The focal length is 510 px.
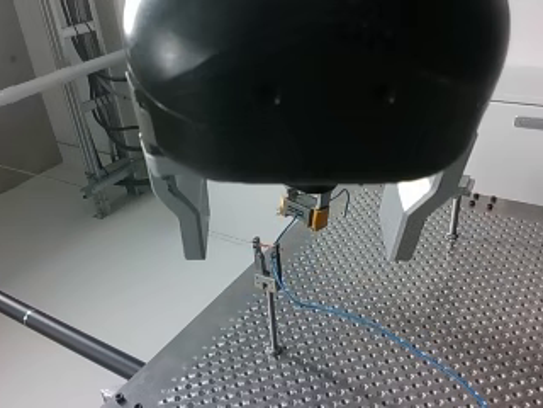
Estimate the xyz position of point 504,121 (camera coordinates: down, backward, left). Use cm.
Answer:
(-20.9, -133.8, -59.2)

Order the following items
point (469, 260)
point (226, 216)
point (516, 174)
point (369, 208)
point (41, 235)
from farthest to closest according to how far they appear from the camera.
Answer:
point (41, 235) → point (226, 216) → point (516, 174) → point (369, 208) → point (469, 260)

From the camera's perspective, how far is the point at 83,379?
153.5 cm

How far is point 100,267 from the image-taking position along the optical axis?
6.550 ft

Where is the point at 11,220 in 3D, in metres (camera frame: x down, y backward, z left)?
(0.075, -2.385, 1.216)

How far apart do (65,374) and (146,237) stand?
72.9 cm

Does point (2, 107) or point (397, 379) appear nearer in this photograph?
point (397, 379)

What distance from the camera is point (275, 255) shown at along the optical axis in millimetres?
564

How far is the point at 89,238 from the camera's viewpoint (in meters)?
2.185

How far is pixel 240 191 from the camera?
1.923 m

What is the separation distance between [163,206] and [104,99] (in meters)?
0.536

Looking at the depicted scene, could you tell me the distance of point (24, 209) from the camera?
246.4 centimetres

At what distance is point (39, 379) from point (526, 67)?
1606 mm

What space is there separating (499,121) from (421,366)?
0.923 m

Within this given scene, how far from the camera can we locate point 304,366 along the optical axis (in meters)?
0.629

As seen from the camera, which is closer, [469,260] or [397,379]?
[397,379]

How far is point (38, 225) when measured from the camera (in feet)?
7.621

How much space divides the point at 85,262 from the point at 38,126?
1.095 meters

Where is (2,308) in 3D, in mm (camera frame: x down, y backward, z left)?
(166, -809, 427)

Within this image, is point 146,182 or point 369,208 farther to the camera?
point 146,182

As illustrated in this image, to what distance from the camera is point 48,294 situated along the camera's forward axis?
1872mm

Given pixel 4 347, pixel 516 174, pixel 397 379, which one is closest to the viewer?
pixel 397 379

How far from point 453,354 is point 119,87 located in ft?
6.385
